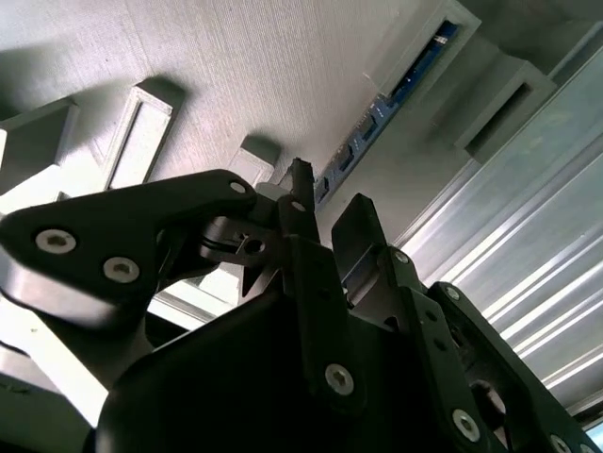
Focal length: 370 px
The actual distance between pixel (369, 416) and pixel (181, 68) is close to 14.1 cm.
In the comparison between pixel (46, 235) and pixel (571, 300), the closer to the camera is pixel (46, 235).
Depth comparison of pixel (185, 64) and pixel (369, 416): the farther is pixel (185, 64).
